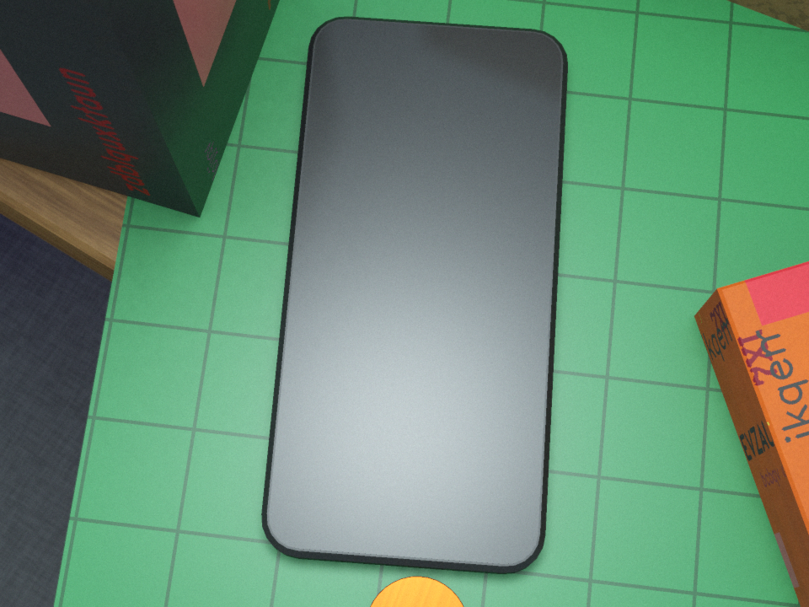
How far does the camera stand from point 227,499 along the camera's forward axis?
344mm

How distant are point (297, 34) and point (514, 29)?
5.9cm

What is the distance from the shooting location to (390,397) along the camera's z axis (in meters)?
0.342

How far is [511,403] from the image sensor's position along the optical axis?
1.122 feet

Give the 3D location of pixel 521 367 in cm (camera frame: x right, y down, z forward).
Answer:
(2.9, 1.6, 34.4)

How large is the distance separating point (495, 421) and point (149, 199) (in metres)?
0.108

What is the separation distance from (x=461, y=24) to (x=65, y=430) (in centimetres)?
76.8

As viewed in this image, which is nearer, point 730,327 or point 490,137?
point 730,327

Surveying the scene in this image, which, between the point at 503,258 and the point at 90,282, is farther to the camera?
the point at 90,282

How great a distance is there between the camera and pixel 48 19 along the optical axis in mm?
260

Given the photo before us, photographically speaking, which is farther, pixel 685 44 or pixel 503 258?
pixel 685 44

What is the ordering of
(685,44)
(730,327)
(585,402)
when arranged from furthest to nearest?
(685,44), (585,402), (730,327)

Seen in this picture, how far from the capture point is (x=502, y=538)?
334mm

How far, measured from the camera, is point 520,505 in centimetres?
33.6

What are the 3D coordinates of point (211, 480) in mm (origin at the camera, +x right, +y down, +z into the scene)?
(-49, 45, 345)

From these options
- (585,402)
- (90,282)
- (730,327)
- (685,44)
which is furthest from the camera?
(90,282)

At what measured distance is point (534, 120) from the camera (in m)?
0.361

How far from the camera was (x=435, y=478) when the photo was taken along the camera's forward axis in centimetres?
33.7

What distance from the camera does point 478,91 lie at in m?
0.363

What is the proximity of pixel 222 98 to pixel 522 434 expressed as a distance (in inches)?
4.48

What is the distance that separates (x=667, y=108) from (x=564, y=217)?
4.2 centimetres

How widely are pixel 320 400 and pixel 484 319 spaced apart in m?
0.046

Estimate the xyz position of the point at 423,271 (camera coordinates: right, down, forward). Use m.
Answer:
(0.005, -0.008, 0.351)
